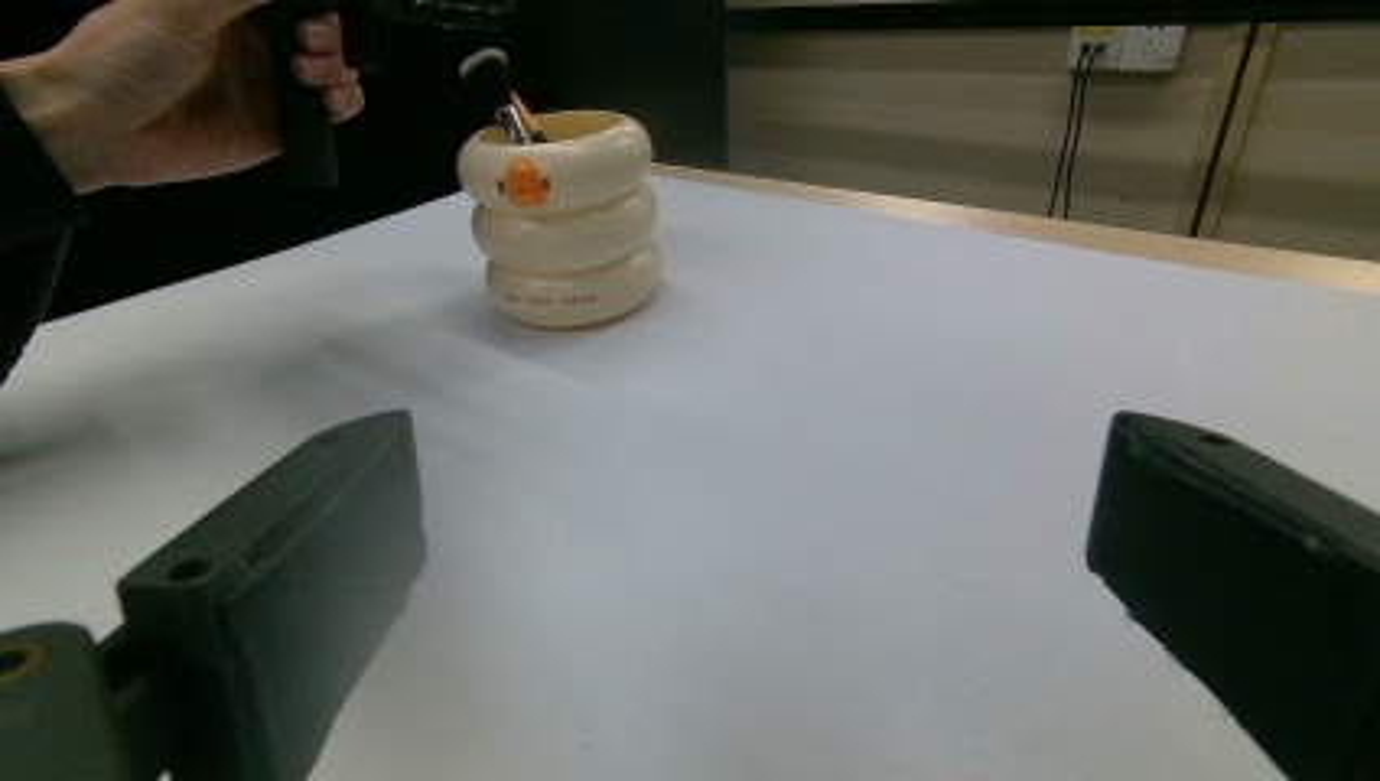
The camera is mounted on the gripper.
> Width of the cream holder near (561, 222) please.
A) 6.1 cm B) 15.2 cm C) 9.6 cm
C)
